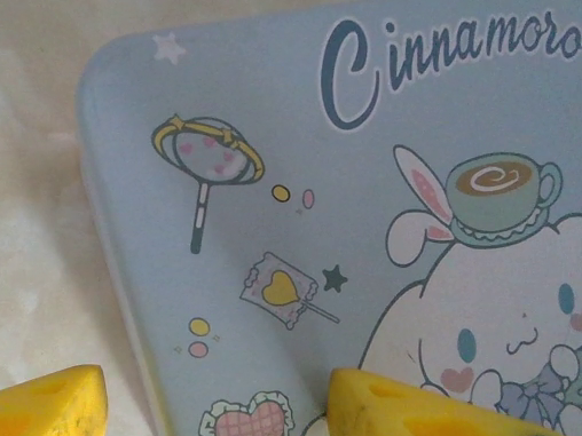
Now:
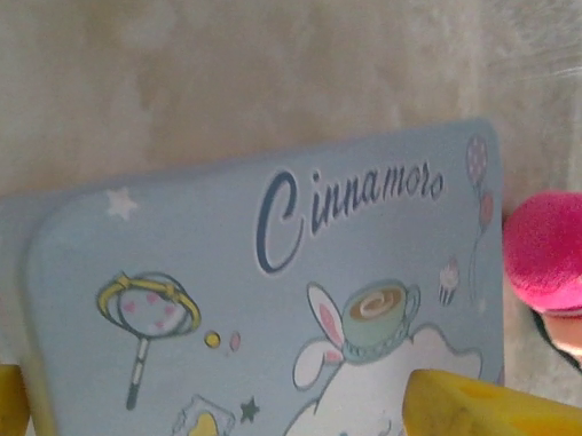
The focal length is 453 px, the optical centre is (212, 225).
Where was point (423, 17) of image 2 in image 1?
out of view
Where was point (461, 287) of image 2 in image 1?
out of view
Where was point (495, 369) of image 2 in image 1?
out of view
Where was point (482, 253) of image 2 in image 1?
out of view
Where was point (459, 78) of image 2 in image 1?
out of view
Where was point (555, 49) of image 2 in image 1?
out of view
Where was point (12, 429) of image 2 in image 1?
on the gripper
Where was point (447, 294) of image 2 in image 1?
out of view
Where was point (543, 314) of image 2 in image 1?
out of view
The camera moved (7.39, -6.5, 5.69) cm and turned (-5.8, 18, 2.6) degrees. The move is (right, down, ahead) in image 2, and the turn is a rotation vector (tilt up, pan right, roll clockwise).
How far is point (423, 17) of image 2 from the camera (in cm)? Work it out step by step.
In image 1: out of view, so can't triangulate
Depth by eye ~ 26.9 cm
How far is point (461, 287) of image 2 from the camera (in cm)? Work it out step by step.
In image 1: out of view, so can't triangulate
Depth by eye ~ 15.7 cm
